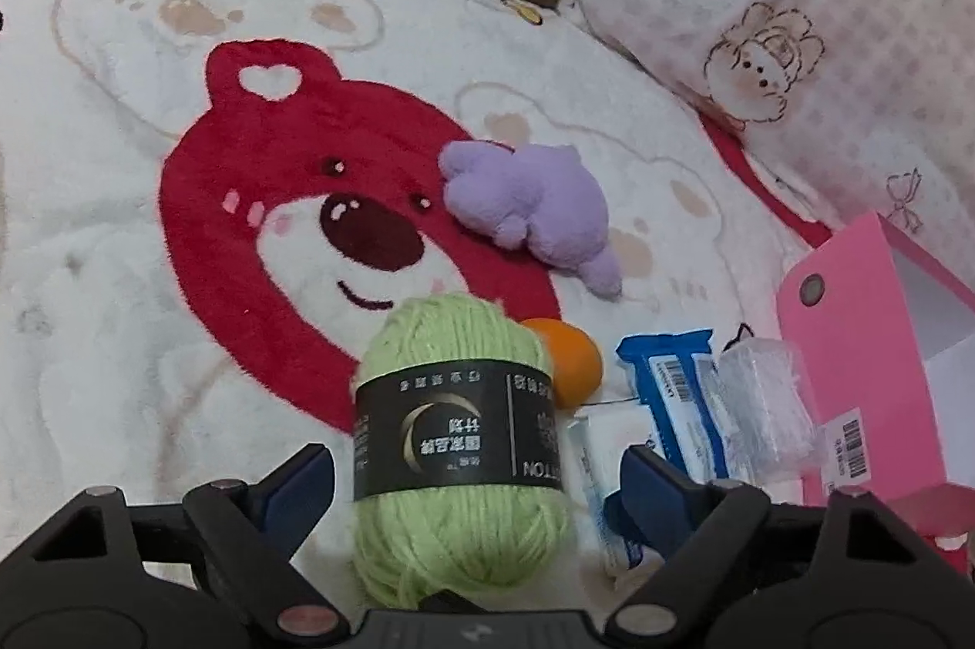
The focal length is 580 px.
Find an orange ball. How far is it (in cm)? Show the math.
Pixel: (571, 361)
Edge pixels: (553, 319), (587, 399)
Apparent size = √((587 − 553)² + (399 − 319)²) = 87 px
Physical size ≈ 4.2 cm
Depth = focal length × physical size ÷ apparent size = 580 × 4.2 ÷ 87 = 28.0 cm
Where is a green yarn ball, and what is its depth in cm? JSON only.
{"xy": [459, 453], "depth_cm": 17.5}
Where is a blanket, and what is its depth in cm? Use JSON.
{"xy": [43, 215], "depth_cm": 20.1}
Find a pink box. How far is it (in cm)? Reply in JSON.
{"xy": [914, 376], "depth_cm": 26.6}
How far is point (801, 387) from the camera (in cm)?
33.1
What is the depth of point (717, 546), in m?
0.07
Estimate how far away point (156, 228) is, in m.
0.22
